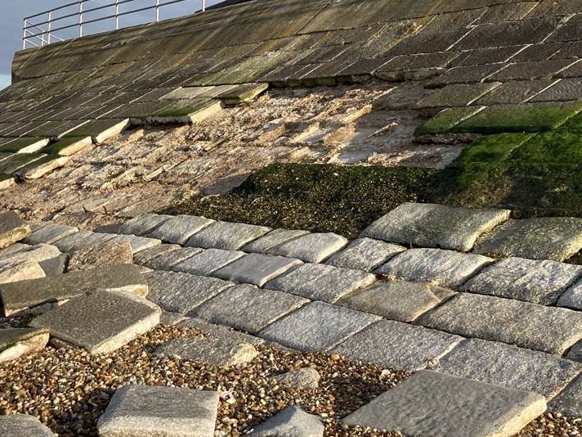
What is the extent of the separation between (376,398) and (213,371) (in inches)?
39.3

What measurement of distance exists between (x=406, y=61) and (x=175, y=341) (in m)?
6.33

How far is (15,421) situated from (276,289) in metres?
2.57

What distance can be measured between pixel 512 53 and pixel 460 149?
246 cm

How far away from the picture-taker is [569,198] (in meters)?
6.05

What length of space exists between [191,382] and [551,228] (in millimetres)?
2838

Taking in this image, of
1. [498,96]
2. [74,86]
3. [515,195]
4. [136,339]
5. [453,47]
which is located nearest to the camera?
[136,339]

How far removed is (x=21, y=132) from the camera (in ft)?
46.1

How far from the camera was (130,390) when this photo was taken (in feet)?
13.1

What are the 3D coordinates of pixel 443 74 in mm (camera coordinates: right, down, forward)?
(1775, -1699, 9447)

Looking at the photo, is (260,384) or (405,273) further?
(405,273)

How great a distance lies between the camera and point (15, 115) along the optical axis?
54.4 ft

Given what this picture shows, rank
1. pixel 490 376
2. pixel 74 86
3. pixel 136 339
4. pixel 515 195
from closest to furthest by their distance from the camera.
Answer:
1. pixel 490 376
2. pixel 136 339
3. pixel 515 195
4. pixel 74 86

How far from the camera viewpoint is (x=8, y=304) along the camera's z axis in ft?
18.7

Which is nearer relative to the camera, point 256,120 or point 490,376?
point 490,376

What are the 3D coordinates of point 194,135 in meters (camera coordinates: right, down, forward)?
(-1.30, -1.11, 10.53)

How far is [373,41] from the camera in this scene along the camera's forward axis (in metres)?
11.6

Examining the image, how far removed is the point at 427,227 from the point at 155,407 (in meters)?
3.14

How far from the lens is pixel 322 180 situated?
25.2 ft

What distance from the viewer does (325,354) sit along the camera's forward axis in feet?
15.7

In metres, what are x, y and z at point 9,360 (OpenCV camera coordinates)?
(-1.69, 0.85, 4.70)

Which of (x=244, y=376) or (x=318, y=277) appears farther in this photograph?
(x=318, y=277)

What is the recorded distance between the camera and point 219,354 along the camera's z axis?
15.7 feet
